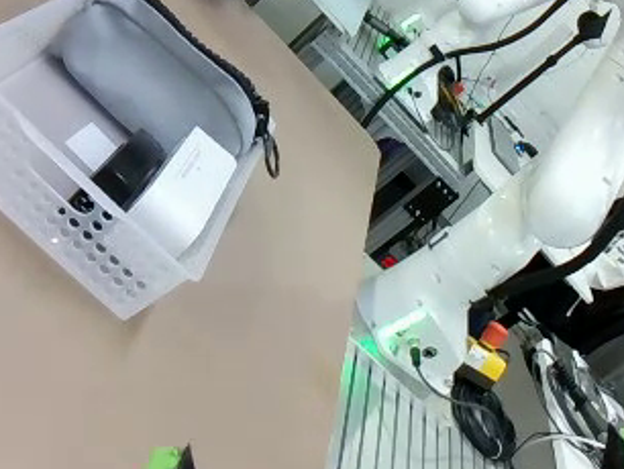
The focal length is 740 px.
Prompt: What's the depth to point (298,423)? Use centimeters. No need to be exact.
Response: I'd say 59 centimeters.

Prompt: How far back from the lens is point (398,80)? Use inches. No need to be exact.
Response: Roughly 78 inches from the viewpoint.

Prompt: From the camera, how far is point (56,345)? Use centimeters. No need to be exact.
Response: It's about 44 centimeters away.

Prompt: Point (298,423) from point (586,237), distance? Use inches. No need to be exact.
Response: 21 inches

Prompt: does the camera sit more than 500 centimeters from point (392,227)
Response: No.

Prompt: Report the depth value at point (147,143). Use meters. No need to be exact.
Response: 0.62 meters from the camera.

